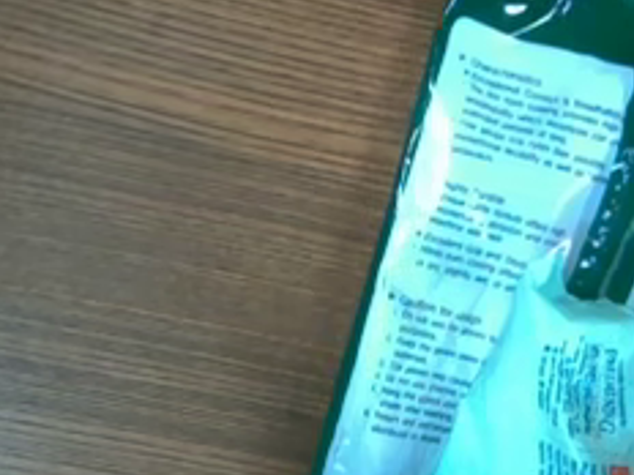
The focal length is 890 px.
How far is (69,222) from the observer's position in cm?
24.3

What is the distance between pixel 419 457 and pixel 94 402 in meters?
0.091

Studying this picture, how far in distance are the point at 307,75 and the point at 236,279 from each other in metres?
0.061

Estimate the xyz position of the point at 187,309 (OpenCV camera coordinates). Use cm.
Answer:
(-3.7, 2.0, 24.9)

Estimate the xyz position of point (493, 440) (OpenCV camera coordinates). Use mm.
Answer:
(44, 50, 228)

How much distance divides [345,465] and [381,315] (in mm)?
41

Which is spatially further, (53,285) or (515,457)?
(53,285)

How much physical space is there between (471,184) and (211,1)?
87mm

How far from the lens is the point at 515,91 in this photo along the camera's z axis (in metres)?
0.240

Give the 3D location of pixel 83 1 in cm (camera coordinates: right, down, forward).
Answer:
(-6.4, -6.5, 23.7)

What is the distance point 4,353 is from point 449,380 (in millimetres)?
122

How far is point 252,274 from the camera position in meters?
0.250

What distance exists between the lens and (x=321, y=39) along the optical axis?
246 millimetres

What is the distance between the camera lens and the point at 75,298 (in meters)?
0.245

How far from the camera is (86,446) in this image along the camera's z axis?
9.85 inches

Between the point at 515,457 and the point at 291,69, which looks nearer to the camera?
the point at 515,457

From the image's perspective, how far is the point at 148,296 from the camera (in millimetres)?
248

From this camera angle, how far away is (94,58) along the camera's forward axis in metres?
0.239

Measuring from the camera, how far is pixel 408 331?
24.2 cm

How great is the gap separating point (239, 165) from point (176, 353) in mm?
56

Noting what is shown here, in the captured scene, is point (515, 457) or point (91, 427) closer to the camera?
point (515, 457)
